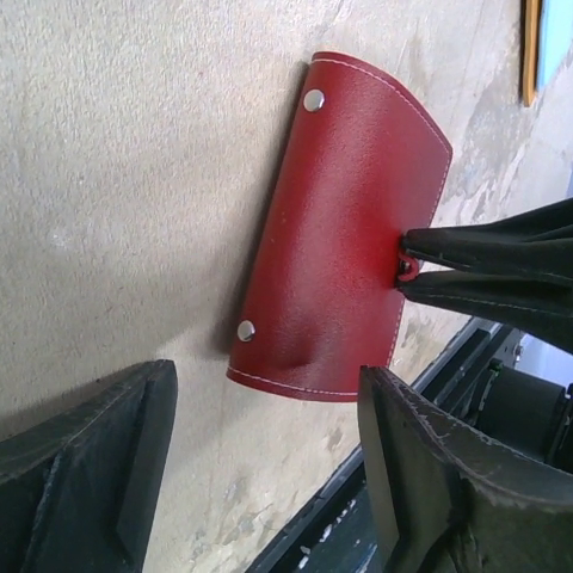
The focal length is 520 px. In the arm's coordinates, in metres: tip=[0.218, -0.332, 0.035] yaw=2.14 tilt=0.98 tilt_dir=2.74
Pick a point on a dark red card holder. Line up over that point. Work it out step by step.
Dark red card holder: at (370, 152)
Spot straight below the gripper: (201, 346)
Error right in the image ≈ 0.047 m
Error up in the image ≈ 0.059 m
Image right, in the arm's axes = (cos(yaw), sin(yaw)) = (cos(2.14), sin(2.14)) = (-0.539, 0.842)
Image up, in the arm's axes = (-sin(yaw), cos(yaw)) = (-0.842, -0.539)
Move = error right × image right + error up × image up = 0.047 × (-0.539, 0.842) + 0.059 × (-0.842, -0.539) = (-0.075, 0.008) m
New position = tip + move = (0.218, -0.332) + (-0.075, 0.008) = (0.143, -0.324) m
Length of the move = √((-0.075)² + 0.008²) = 0.075 m
Already lined up (within 0.02 m)? 0.075 ≥ 0.02, so no
